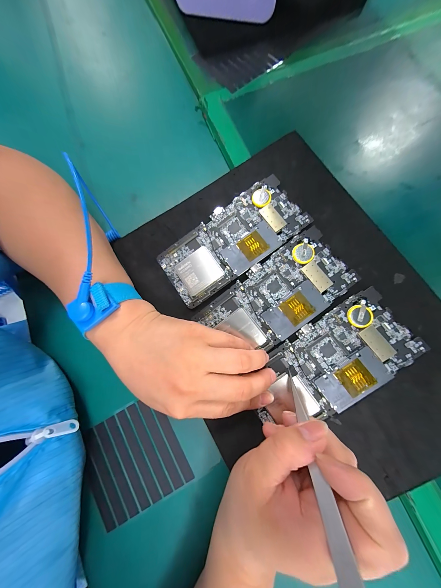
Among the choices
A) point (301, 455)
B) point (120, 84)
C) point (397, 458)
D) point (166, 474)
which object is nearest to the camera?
point (301, 455)

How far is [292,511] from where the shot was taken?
11.3cm

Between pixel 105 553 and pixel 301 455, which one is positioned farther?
pixel 105 553

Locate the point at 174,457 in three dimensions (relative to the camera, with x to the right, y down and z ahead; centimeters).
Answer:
(-4.7, 16.8, 20.4)

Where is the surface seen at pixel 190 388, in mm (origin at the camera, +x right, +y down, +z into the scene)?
(-21, 67, 143)

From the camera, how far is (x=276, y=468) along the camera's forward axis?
12.6 cm

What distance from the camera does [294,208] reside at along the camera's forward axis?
210 mm

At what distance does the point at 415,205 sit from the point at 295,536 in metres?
0.752

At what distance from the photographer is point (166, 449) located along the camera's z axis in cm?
20.7

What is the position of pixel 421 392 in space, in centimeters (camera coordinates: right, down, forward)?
(17.4, 8.6, 17.3)

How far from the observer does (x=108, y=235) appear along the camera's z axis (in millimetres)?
240

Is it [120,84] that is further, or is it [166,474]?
[120,84]

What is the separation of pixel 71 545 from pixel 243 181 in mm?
354

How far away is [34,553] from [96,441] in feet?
0.241

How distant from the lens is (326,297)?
0.194 meters

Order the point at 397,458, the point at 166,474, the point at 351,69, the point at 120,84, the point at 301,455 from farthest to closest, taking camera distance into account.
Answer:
1. the point at 120,84
2. the point at 351,69
3. the point at 166,474
4. the point at 397,458
5. the point at 301,455

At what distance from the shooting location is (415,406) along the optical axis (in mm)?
172

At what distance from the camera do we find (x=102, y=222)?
228 millimetres

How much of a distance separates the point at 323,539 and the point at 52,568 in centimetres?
19.0

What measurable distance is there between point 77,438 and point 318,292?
0.257 metres

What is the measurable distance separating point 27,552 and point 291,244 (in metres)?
0.310

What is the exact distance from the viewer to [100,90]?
20.34 inches

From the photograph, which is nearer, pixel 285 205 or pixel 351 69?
pixel 285 205
